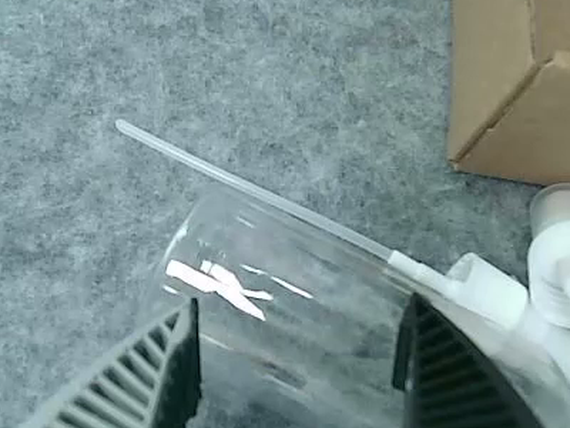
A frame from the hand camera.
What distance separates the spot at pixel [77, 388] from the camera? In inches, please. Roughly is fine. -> Close to 4 inches.
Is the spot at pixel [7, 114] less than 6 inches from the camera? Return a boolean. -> false
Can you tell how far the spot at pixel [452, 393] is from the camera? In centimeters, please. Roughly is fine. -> 11 centimeters.
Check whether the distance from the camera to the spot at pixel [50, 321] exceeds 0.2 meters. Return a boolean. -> false
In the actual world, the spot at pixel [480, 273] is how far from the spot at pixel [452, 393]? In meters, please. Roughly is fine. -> About 0.07 meters, straight-line.
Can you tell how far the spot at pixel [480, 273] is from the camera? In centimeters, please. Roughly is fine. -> Depth: 17 centimeters.
